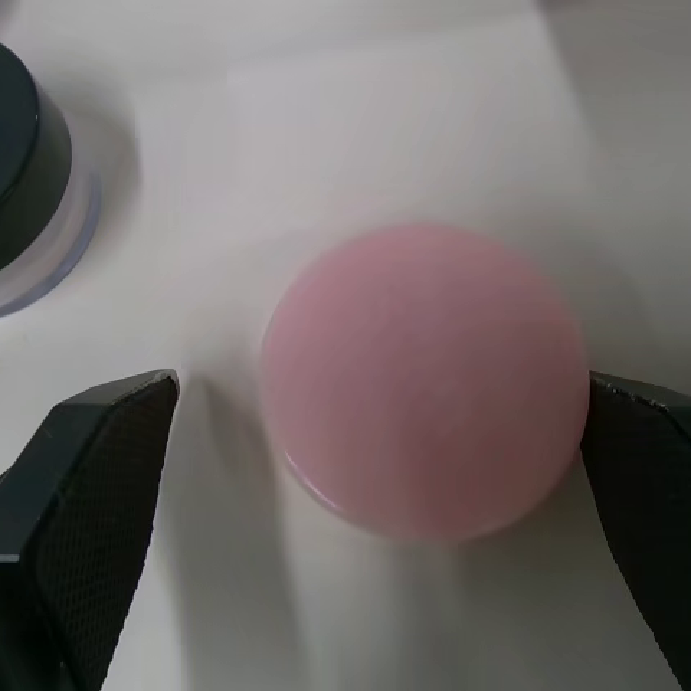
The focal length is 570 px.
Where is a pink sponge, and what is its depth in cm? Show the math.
Pixel: (426, 370)
Endpoints: (262, 382), (588, 382)
Apparent size = 588 - 262 = 326 px
Physical size ≈ 5.1 cm
Distance from the camera = focal length · physical size / apparent size = 570 · 5.1 / 326 = 8.9 cm
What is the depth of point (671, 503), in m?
0.069
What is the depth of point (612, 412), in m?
0.080
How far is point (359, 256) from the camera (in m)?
0.094
